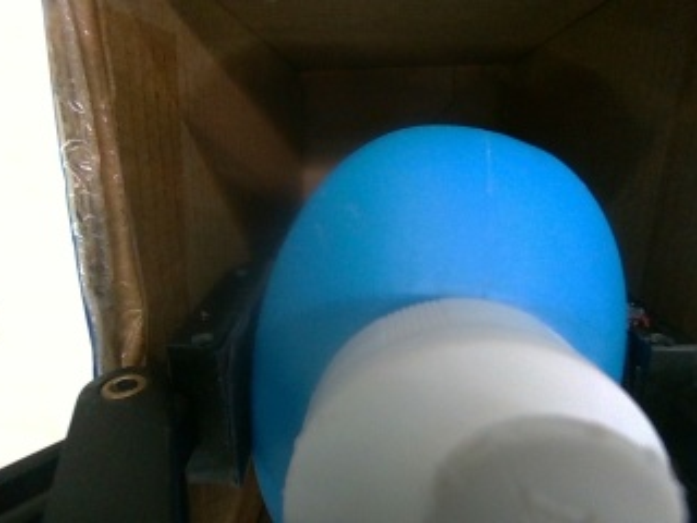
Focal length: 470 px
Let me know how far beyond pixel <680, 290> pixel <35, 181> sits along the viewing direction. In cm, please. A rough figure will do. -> approx. 18 cm
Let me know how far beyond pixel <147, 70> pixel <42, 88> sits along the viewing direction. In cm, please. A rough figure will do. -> approx. 18 cm
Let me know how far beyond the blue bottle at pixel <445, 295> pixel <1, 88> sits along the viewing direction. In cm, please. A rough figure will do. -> approx. 17 cm
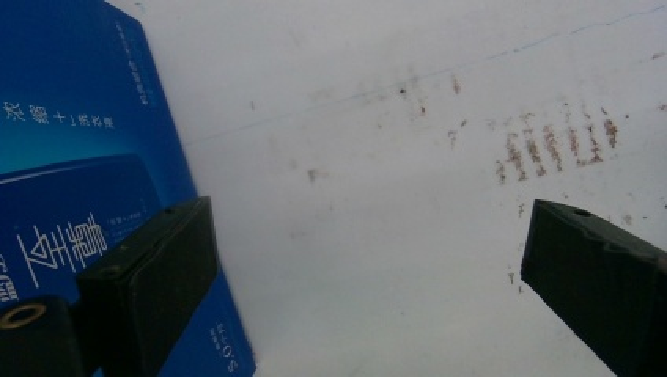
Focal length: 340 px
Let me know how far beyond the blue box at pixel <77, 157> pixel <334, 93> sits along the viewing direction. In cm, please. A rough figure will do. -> approx. 7 cm
